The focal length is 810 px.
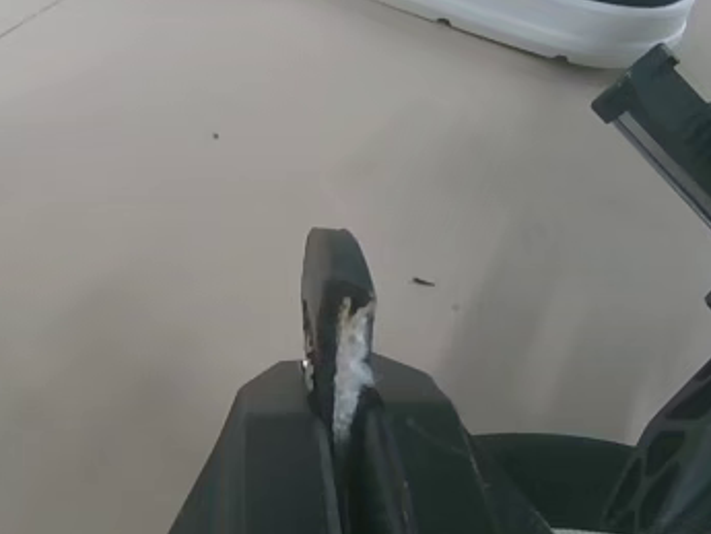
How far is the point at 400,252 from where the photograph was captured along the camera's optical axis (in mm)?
227

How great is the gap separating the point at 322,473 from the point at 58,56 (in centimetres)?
22.8

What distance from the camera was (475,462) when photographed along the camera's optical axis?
7.0cm

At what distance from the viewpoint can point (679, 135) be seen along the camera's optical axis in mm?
149

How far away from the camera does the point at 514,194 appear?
261 mm

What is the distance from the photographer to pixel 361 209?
0.775 feet

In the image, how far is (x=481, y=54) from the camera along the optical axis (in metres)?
0.313

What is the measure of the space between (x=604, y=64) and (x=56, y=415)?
244mm

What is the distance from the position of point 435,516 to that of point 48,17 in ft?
0.850

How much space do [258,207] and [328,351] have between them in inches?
5.99

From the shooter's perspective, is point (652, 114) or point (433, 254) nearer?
point (652, 114)

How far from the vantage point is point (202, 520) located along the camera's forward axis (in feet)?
0.211

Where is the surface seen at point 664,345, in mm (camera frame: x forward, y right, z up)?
(224, 81, -21)

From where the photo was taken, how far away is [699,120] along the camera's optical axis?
148 mm

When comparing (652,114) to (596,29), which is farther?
(596,29)

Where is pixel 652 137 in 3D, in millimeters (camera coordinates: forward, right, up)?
(150, 51, 22)

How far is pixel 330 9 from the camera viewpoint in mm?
310

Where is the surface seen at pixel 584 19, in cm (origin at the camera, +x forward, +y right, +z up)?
(30.5, 7.9, 8.6)

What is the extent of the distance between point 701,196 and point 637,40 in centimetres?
18.1
